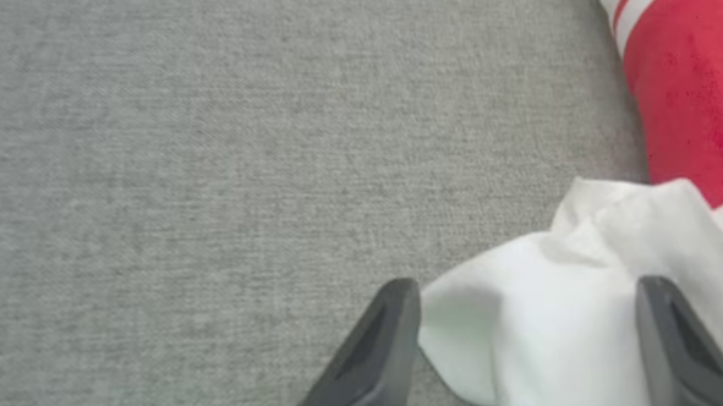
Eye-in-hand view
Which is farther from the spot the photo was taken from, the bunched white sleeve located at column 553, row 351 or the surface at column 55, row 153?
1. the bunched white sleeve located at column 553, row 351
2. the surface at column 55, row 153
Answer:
2
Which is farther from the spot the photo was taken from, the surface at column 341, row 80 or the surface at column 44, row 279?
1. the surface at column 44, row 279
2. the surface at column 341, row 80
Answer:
2
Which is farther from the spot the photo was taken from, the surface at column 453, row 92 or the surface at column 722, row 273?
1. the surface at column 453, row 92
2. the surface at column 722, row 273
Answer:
1
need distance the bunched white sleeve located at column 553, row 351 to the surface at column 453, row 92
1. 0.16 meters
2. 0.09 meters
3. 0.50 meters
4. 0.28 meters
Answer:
2
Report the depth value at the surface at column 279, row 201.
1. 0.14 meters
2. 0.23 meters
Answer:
1
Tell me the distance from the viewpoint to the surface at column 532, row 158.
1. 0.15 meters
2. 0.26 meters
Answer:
1
